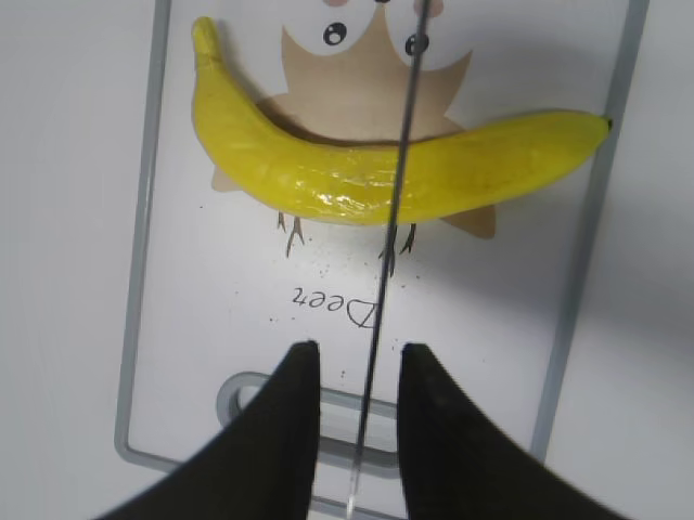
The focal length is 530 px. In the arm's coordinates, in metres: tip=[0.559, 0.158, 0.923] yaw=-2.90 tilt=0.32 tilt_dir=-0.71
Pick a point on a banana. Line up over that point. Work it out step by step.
Banana: at (495, 163)
Spot straight below the gripper: (412, 282)
Gap right in the picture ~ 0.035 m
Gap up in the picture ~ 0.056 m
Picture right, in the arm's axes = (cos(yaw), sin(yaw)) = (cos(-2.90), sin(-2.90)) = (-0.971, -0.239)
Picture up, in the arm's axes = (-sin(yaw), cos(yaw)) = (0.239, -0.971)
Move = gap right * picture right + gap up * picture up = 0.035 * (-0.971, -0.239) + 0.056 * (0.239, -0.971) = (-0.021, -0.063) m
Goal = tip + move = (0.559, 0.158) + (-0.021, -0.063) = (0.538, 0.095) m
Length of the move = sqrt((-0.021)**2 + (-0.063)**2) = 0.066 m
Already lined up (within 0.02 m)? 0.066 >= 0.02, so no
